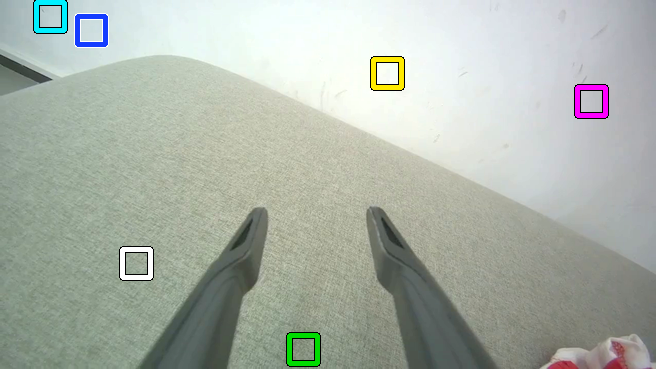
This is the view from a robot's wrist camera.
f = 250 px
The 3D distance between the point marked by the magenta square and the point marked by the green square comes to 590 mm.
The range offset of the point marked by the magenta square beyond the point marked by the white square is 251 mm.
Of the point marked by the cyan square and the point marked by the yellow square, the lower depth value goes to the point marked by the yellow square.
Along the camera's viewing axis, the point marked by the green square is 156 mm out.
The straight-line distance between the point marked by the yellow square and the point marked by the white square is 488 mm.
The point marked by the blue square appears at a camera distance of 644 mm.
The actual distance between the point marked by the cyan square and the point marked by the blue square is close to 162 mm.
